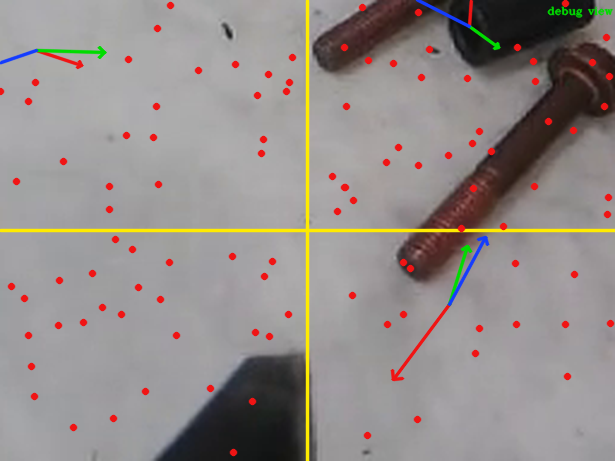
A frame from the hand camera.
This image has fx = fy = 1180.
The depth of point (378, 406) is 24.1 centimetres.
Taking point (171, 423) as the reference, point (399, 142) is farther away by 3.5 centimetres.
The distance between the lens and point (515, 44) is 27.8 centimetres.
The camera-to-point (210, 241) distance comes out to 25.3 centimetres.
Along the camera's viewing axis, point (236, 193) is 25.9 centimetres out.
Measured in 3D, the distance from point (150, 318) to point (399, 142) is 6.8 centimetres.
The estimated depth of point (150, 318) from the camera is 24.4 centimetres.
